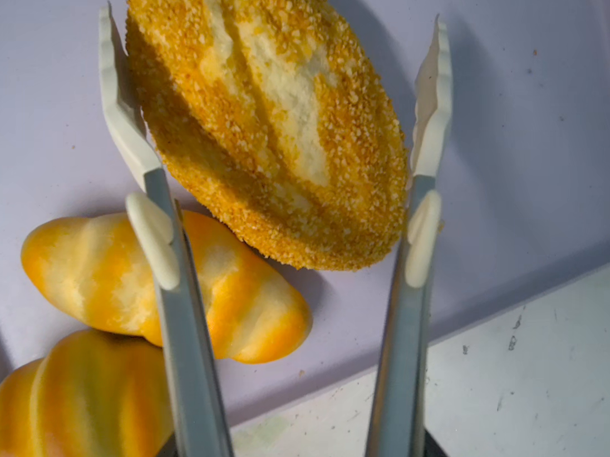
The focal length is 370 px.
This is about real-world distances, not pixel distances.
Any idea how far pixel column 167, row 127 is from pixel column 220, row 316? Answer: 77 mm
How far does the camera sit from pixel column 364, row 410? Answer: 221 mm
How far back from the lens is pixel column 271, row 278? Answer: 176 mm
How far off is pixel column 50, row 154 from pixel column 364, row 410? Answer: 209 mm
Find the depth of pixel column 50, row 154. Answer: 174 mm
Pixel column 43, row 217 and pixel column 213, row 87: distance? Answer: 111 mm
I'm trying to tell which is farther from the camera, pixel column 213, row 87 or pixel column 220, row 316. Answer: pixel column 220, row 316
Compute the depth of pixel column 167, row 127 in camera coordinates. Answer: 142 mm
